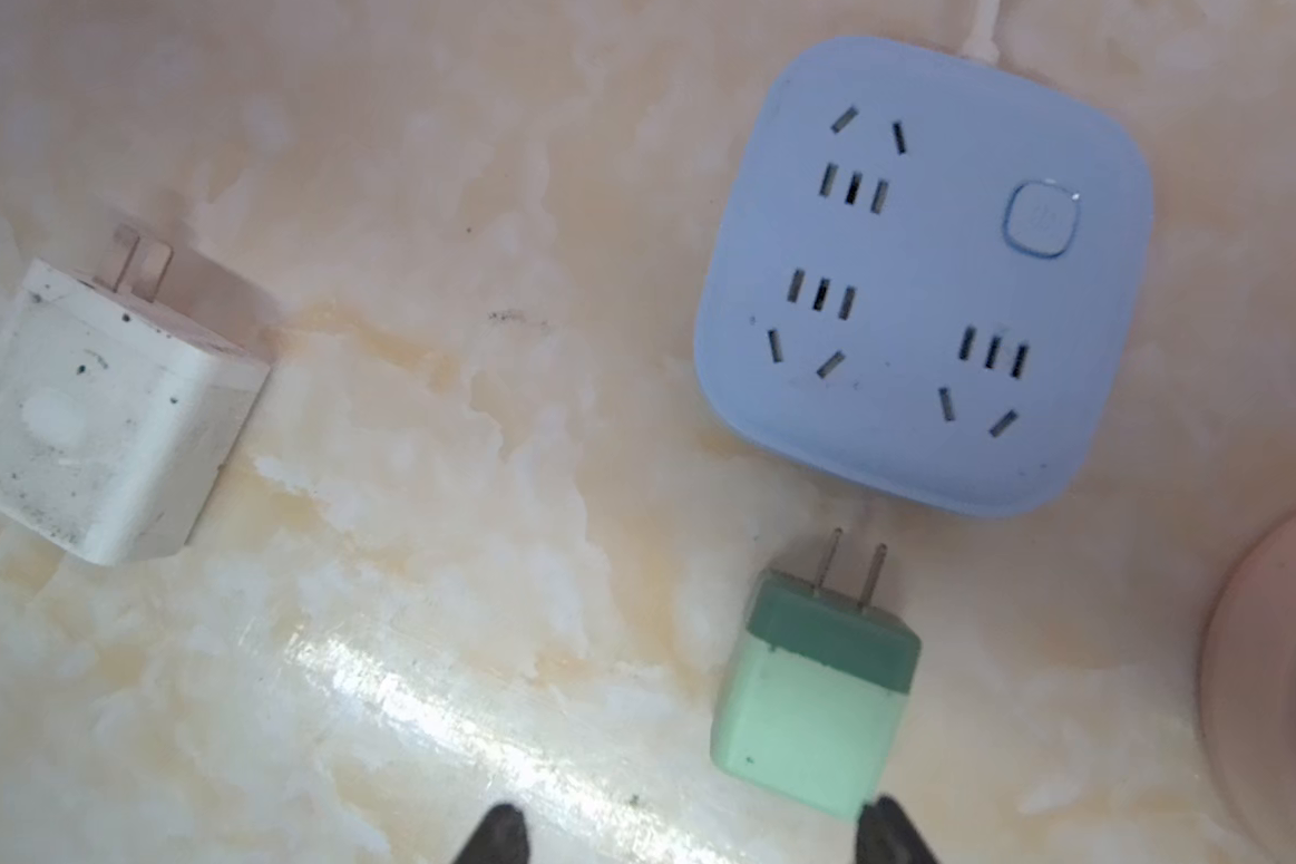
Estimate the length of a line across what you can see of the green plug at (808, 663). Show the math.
Real span: about 4.1 cm
Opposite edges: (739, 641), (906, 696)
Span in pixels = sqrt((906 - 739)^2 + (696 - 641)^2) = 176 px
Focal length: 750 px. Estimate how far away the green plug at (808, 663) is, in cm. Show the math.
Distance = focal length * real span / span in pixels = 750 * 4.1 / 176 = 17.5 cm
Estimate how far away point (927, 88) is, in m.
0.179
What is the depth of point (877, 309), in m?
0.177
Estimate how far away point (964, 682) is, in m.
0.202
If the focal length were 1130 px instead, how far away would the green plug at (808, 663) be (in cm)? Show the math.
Distance = focal length * real span / span in pixels = 1130 * 4.1 / 176 = 26.3 cm
